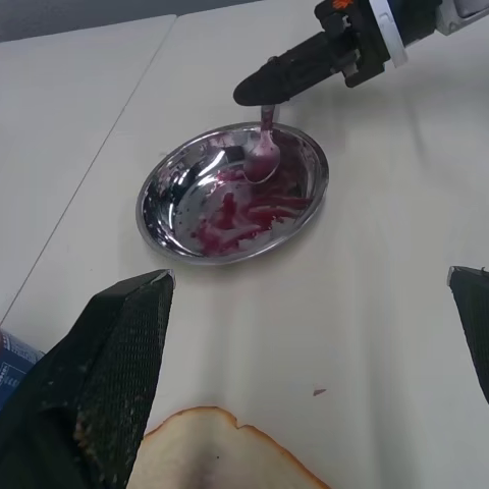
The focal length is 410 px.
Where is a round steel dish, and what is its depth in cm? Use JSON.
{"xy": [202, 214], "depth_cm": 29.6}
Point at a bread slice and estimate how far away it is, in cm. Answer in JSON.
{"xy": [200, 450], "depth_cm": 18.7}
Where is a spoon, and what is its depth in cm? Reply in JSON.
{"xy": [263, 160], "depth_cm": 30.8}
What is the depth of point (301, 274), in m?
0.253
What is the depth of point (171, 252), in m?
0.258
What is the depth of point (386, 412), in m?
0.195
